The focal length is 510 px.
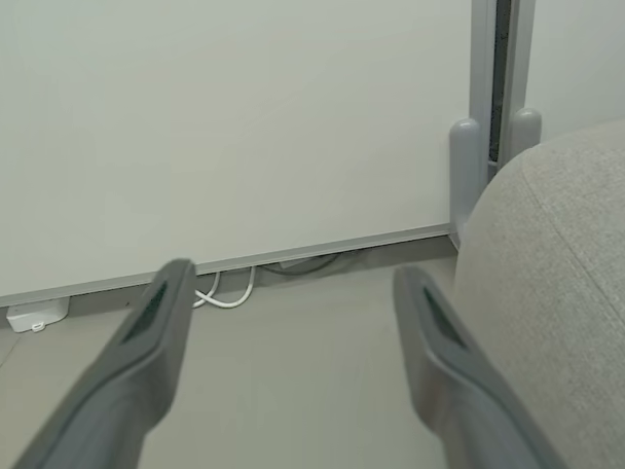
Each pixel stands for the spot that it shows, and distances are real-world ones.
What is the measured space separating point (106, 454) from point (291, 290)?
75.4 cm

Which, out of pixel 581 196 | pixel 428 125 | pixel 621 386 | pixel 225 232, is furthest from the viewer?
pixel 225 232

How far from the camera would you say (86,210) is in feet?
2.345

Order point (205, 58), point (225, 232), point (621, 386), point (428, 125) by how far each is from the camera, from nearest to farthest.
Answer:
point (621, 386) → point (205, 58) → point (428, 125) → point (225, 232)

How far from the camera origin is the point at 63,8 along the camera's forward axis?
0.567 metres

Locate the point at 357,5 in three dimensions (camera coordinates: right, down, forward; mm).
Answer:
(51, -264, 588)

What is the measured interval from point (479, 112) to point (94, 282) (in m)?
0.627

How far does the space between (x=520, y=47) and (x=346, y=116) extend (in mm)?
228

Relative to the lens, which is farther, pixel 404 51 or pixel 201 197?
pixel 201 197

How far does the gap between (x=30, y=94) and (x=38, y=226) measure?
0.203 m

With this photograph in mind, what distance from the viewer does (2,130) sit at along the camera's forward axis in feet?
2.102

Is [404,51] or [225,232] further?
[225,232]

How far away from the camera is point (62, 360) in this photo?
763 mm

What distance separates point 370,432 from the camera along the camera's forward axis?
58.8 cm

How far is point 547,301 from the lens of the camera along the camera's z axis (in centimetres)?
28.9

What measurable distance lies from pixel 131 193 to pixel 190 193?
3.29 inches

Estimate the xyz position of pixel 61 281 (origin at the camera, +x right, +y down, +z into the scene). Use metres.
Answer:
(-0.401, 0.075, 0.783)

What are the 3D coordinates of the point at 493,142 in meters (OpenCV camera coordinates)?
(0.254, -0.129, 0.715)

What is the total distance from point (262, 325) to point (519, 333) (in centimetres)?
50.4

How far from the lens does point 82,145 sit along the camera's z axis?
0.659 metres

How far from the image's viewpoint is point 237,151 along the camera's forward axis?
67.9 cm

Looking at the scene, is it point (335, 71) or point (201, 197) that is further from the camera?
point (201, 197)

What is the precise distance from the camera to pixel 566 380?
0.839 ft
